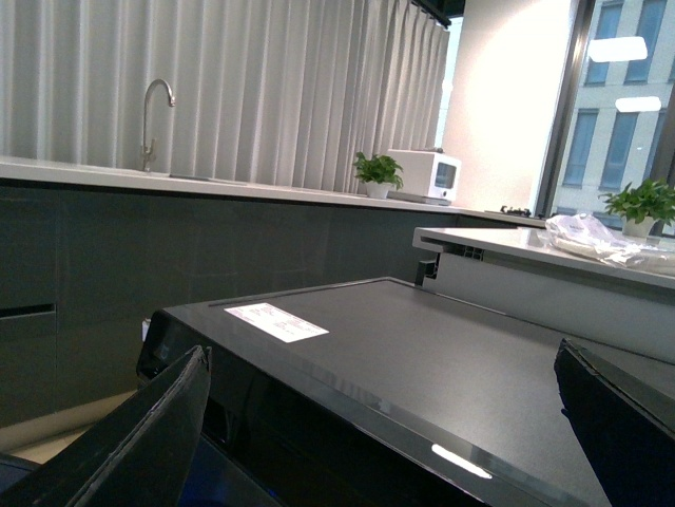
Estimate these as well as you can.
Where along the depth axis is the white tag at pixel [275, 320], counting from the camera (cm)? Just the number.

52.3

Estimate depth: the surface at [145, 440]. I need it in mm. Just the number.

73

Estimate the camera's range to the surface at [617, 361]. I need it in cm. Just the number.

58.6

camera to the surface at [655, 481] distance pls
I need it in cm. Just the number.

7.3

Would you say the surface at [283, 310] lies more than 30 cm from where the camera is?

Yes

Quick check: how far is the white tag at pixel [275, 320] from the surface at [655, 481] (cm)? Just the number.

47.1

